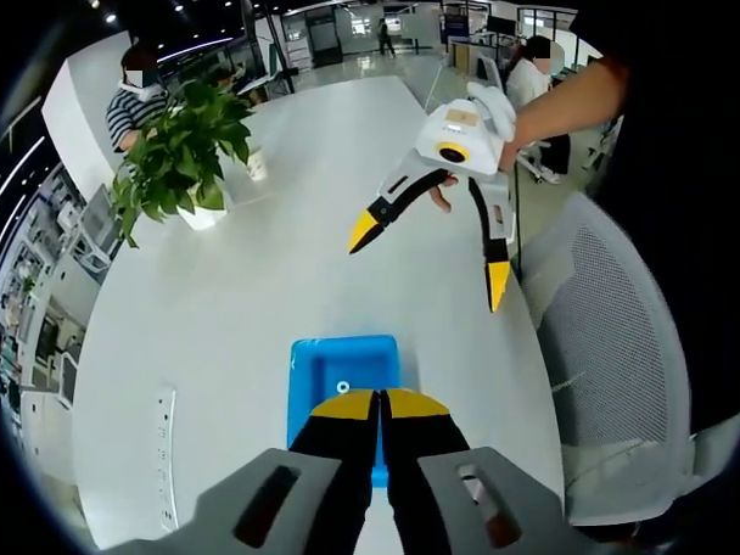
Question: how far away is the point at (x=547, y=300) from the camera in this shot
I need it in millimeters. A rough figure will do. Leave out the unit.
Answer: 312

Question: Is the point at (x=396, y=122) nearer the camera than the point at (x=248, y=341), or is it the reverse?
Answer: point at (x=248, y=341)

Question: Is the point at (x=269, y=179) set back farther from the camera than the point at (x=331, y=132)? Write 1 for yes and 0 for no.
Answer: 0

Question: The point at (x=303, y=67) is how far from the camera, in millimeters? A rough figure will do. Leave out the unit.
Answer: 4429

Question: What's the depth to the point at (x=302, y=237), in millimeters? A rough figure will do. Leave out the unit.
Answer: 460

